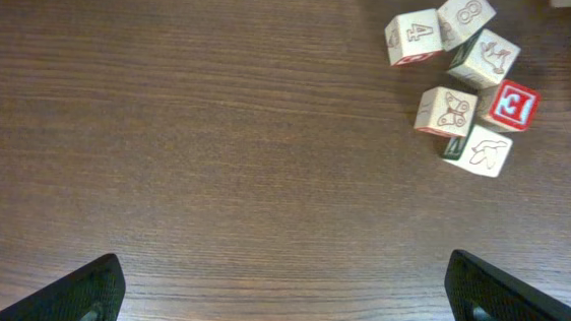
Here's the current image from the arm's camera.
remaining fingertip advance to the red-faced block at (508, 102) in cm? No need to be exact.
approximately 16 centimetres
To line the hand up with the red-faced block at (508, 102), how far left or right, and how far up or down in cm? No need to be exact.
right 16 centimetres / up 0 centimetres
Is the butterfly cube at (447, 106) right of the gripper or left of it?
right
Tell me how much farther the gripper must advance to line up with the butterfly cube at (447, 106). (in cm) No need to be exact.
approximately 16 centimetres
